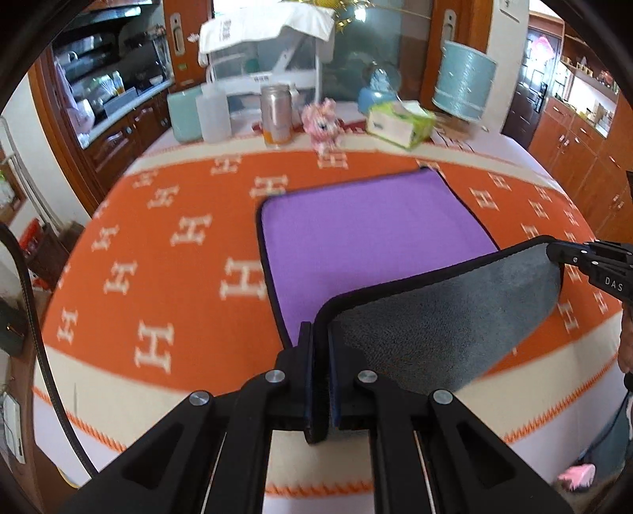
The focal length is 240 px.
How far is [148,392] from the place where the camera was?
16.3cm

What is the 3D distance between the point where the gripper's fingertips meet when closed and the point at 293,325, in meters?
0.076

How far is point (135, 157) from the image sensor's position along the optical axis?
1.141 metres

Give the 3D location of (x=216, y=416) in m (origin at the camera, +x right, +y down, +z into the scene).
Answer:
(-0.032, 0.048, 0.063)

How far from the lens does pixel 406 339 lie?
0.135 meters

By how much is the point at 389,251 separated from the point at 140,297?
0.279 metres

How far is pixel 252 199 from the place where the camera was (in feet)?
1.002

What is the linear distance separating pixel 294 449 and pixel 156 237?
29.0cm

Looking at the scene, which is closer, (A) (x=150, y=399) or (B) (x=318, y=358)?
(B) (x=318, y=358)

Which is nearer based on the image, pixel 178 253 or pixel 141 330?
pixel 141 330

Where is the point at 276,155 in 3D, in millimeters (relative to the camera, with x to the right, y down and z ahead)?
(-64, -186, 371)

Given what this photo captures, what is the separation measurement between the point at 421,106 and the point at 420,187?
1.690ft

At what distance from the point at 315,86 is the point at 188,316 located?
0.524 meters

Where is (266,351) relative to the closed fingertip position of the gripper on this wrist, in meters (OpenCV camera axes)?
(-0.041, 0.036, 0.064)

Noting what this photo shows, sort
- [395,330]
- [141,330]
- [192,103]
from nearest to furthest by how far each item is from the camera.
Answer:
1. [395,330]
2. [141,330]
3. [192,103]

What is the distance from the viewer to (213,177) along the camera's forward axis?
13.41 inches

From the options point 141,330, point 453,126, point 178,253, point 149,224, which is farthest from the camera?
point 453,126

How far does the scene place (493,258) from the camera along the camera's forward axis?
0.540 feet

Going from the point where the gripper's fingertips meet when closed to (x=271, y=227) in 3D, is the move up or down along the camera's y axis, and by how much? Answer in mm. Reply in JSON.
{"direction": "up", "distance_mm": 80}

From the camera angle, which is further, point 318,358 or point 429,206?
point 429,206

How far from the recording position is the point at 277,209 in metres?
0.281

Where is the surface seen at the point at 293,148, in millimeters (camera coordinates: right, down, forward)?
(-37, -208, 387)

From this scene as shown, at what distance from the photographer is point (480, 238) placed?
266 millimetres

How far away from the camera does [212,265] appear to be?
244 mm

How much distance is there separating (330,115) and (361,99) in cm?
23.3

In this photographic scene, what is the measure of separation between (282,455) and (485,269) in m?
0.214

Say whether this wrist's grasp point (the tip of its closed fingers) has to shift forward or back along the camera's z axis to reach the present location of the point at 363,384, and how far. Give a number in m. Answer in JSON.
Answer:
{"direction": "back", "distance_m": 0.057}
